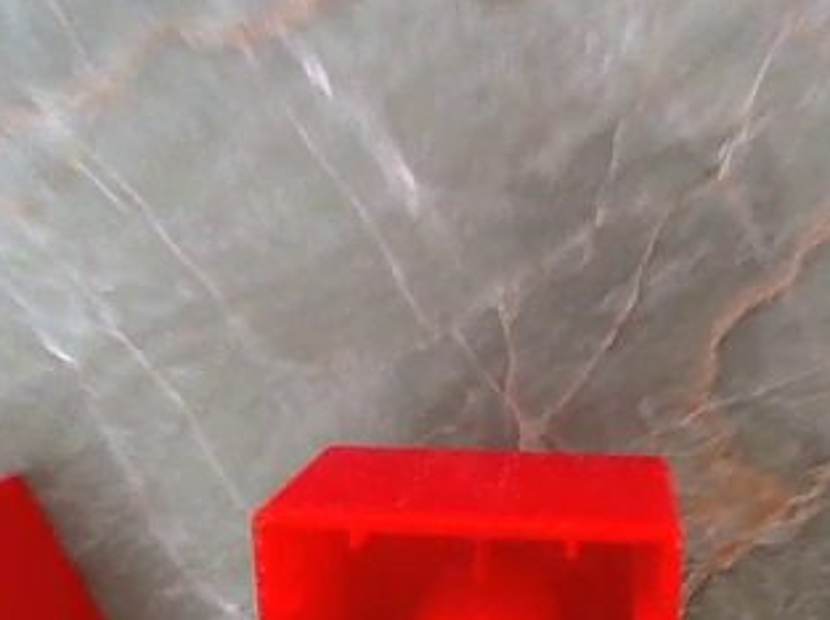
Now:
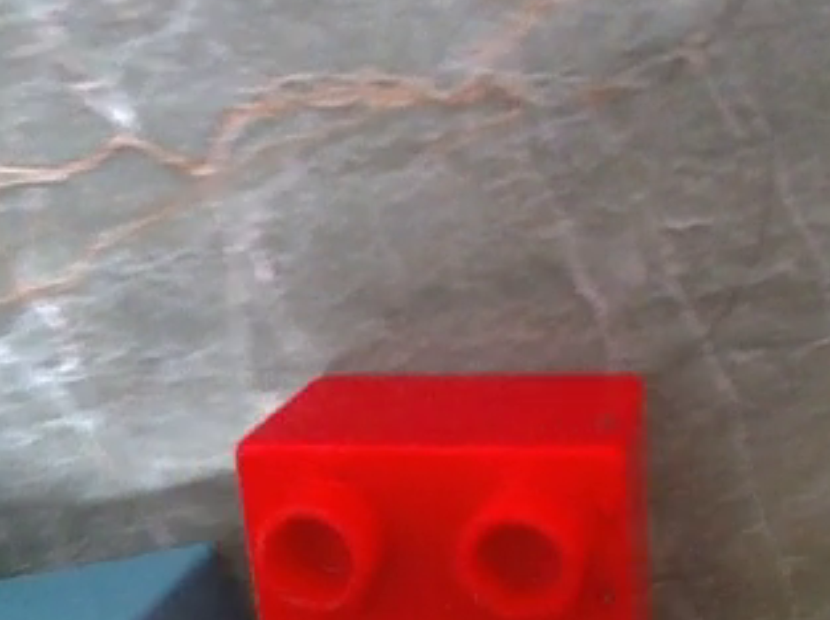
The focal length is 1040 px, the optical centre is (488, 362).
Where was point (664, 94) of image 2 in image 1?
[67, 196]
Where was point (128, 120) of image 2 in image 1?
out of view
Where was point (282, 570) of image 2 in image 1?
moved
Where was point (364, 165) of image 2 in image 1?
out of view
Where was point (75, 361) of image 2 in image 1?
out of view
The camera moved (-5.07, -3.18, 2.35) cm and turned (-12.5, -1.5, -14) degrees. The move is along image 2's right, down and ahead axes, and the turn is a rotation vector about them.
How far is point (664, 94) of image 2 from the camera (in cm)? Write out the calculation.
Match in image 1: (67, 196)
Lens distortion: small
With the camera's turn undone = (67, 196) rotated by (12.5, 1.5, 14) degrees = (153, -147)
Shift in x = 153 - 664 = -511 px
Pixels from centre = 153 - 488 = -335 px
Depth = (focal length * move right - pixels from centre * move ahead) / shift = (1040 * (-5.07) - (-335) * 2.35) / (-511) = (-5272.8 - (-787.25)) / (-511) = -4485.55 / (-511) = 8.8 cm
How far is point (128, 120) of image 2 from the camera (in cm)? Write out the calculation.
Match in image 1: out of view, so can't triangulate
Depth ≈ 9.8 cm
